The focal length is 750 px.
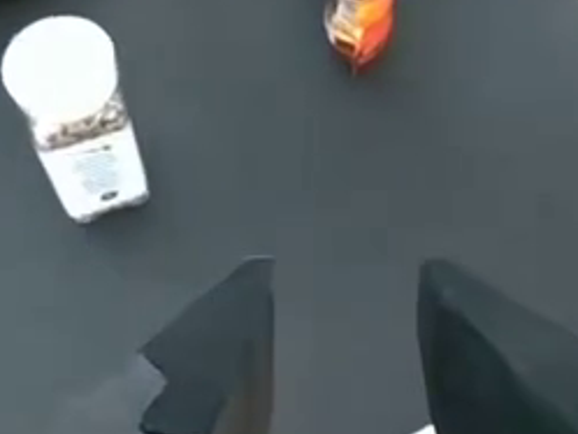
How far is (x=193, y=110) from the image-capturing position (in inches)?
16.58

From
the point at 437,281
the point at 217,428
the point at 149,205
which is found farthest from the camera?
the point at 149,205

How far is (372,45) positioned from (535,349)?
1.194 ft

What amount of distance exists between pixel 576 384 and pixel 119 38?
0.410m

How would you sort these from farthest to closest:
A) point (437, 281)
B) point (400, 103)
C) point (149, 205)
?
point (400, 103) → point (149, 205) → point (437, 281)

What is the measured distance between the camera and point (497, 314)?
8.5 cm

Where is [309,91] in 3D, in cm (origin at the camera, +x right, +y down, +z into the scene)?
(1.2, -7.2, 43.0)

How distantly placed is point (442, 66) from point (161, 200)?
18.3 cm

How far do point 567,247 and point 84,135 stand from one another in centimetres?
25.1

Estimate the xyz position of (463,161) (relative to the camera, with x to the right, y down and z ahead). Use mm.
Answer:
(96, -31, 416)

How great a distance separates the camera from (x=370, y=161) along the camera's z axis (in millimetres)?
413

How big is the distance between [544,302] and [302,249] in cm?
12.4

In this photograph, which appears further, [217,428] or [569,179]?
[569,179]

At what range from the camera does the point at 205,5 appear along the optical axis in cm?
45.3

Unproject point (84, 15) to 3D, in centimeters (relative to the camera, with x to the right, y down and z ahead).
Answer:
(-12.4, -12.2, 44.7)

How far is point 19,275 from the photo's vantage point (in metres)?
0.376

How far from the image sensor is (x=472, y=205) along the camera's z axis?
404 millimetres

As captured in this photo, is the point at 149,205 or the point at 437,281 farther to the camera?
the point at 149,205

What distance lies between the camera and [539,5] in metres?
0.465

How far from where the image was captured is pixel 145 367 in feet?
0.238

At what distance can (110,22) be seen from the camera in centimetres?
44.5

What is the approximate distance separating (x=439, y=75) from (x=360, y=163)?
78 mm
